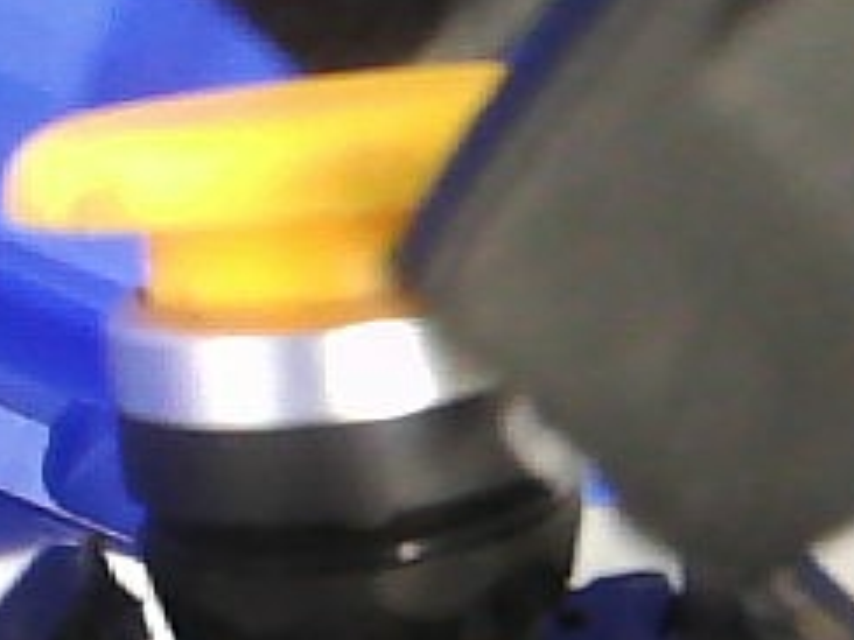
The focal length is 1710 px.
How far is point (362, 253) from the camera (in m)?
0.088
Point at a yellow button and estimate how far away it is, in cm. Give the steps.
Pixel: (274, 194)
Edge pixels: (247, 88), (277, 328)
Apparent size = √((277 - 247)² + (328 - 88)²) = 242 px
Actual size ≈ 1.3 cm
Distance = focal length × actual size / apparent size = 1710 × 1.3 / 242 = 9.2 cm
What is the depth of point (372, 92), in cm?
8.8
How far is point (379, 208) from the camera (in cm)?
8.6
